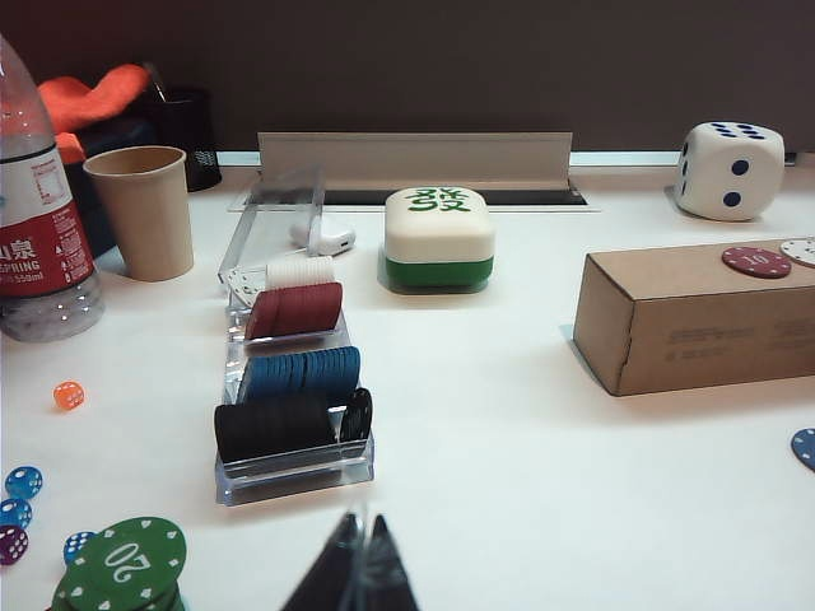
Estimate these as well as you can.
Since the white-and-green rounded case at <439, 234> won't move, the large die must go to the left in the image to meet it.
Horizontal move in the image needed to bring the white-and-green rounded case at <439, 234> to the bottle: left.
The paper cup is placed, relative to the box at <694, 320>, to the left in this shot.
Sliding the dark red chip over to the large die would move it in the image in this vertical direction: up.
